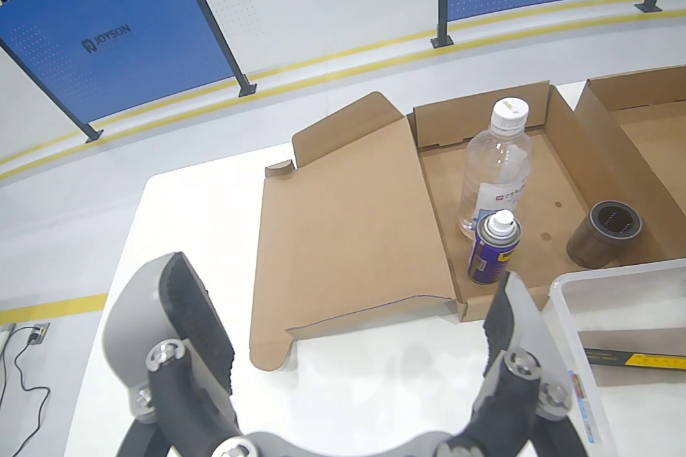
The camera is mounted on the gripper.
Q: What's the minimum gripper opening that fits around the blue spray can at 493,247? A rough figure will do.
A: 4 cm.
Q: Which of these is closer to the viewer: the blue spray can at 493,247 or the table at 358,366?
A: The blue spray can.
